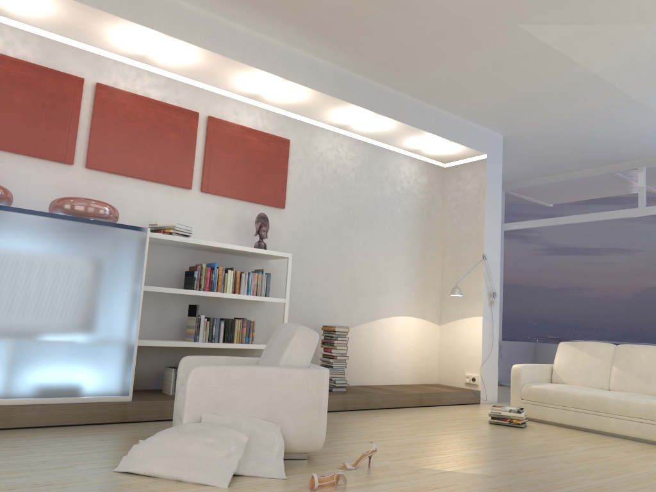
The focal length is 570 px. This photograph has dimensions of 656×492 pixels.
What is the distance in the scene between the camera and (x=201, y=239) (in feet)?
18.7

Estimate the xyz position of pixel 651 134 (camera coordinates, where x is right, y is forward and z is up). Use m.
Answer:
(4.22, 7.42, 1.45)

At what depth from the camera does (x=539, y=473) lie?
3653 mm

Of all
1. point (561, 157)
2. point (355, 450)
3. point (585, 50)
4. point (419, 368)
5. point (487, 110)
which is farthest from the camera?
point (561, 157)

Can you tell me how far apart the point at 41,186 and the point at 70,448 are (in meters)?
2.35

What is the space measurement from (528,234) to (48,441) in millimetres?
11830

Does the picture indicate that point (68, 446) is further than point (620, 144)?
No

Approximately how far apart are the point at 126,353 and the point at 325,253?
278cm

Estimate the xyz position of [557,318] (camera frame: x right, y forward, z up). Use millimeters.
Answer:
(5247, 13017, -1666)

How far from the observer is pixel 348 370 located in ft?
22.2

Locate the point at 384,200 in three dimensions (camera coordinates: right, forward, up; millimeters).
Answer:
(721, 7312, 590)

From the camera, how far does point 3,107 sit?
15.3ft

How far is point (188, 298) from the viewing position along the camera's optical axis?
5582 millimetres

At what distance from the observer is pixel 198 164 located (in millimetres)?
5749

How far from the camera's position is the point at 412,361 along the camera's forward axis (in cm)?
742

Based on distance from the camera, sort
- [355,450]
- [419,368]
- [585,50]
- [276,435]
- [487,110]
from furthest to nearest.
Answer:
1. [419,368]
2. [487,110]
3. [585,50]
4. [355,450]
5. [276,435]

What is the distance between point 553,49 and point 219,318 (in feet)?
13.3

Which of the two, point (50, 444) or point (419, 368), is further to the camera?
point (419, 368)

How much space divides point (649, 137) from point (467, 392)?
4145 millimetres

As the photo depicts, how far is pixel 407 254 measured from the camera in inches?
296

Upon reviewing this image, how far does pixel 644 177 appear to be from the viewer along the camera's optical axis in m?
8.43

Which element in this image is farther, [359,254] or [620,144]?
[620,144]

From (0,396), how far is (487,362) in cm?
544
